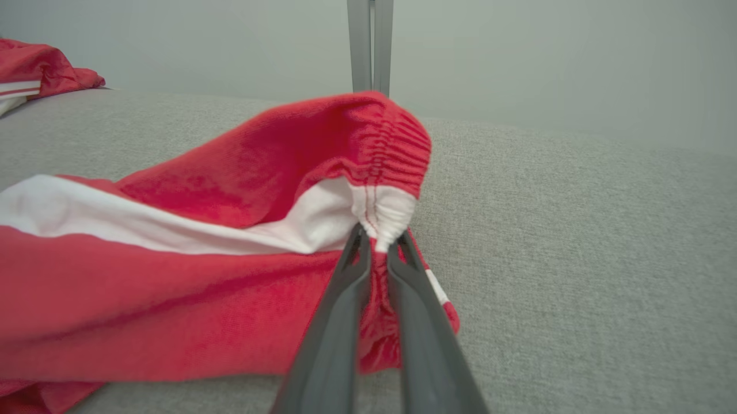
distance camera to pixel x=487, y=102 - 527 mm.
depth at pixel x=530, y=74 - 476 mm.
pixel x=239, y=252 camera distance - 123 mm.
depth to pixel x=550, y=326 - 131 mm.
